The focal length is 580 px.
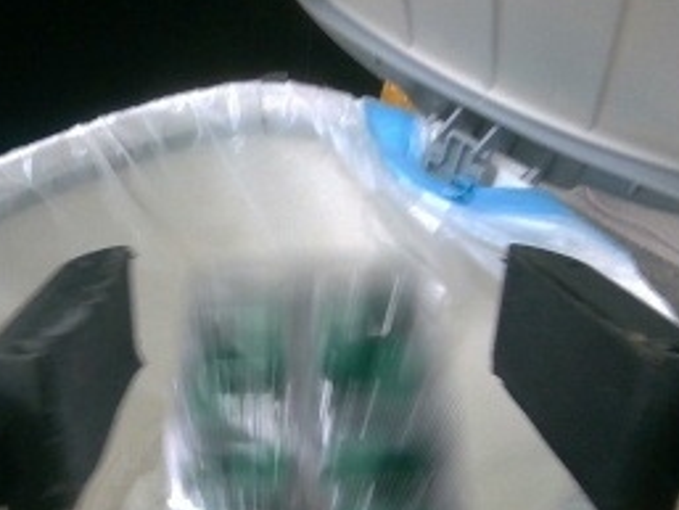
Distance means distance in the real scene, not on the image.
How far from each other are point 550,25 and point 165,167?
13.6 centimetres

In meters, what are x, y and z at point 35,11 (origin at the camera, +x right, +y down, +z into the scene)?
(-0.312, -0.251, 0.547)

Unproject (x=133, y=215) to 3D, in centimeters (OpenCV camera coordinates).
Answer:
(-7.9, -1.5, 21.2)

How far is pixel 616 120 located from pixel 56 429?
0.149m

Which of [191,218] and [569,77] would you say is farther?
[191,218]

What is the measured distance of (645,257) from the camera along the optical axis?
59.20 inches

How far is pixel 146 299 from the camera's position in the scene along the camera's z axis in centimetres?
24.4

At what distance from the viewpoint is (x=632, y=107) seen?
15.0 cm

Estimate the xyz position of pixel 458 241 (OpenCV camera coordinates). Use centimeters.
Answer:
(3.6, -0.4, 18.6)

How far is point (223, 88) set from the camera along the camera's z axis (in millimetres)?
214

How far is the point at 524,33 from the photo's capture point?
154 millimetres

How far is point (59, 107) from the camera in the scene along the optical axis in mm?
626

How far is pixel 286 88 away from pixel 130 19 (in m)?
0.457

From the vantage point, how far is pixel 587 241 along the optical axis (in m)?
0.175

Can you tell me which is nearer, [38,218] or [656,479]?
[656,479]

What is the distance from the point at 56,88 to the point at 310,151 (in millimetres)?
516

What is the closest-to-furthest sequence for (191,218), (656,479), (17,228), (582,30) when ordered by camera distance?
1. (656,479)
2. (582,30)
3. (17,228)
4. (191,218)

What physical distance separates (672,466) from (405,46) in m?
0.150

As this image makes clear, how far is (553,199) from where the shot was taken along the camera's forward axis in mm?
186

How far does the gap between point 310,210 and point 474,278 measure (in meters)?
0.077

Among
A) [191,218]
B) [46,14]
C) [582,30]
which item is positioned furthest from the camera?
[46,14]

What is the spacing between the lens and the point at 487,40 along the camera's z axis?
0.165 metres

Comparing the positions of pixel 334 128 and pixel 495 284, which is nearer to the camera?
pixel 495 284
